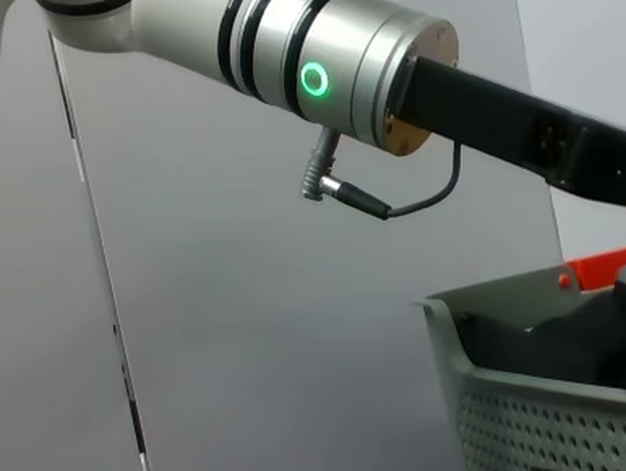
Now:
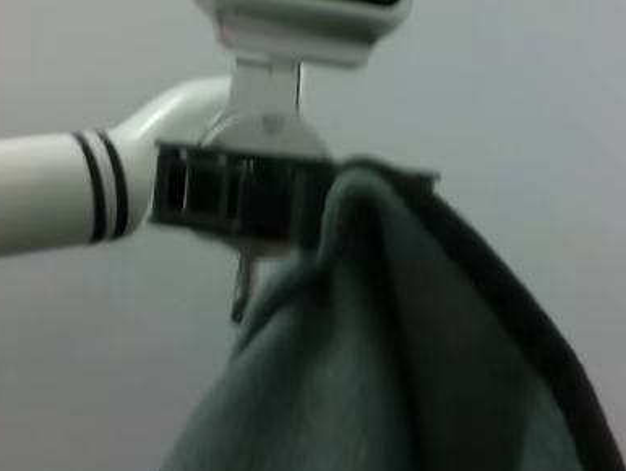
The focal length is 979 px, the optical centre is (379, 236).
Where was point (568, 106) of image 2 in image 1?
out of view
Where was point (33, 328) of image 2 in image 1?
out of view
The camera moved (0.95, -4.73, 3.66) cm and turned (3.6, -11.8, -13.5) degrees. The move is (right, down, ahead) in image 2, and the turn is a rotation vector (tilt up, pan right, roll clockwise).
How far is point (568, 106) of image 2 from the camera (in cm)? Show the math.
In image 1: out of view, so can't triangulate
Depth ~ 80.0 cm
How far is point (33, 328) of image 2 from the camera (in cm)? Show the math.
In image 1: out of view, so can't triangulate
Depth ~ 70.0 cm
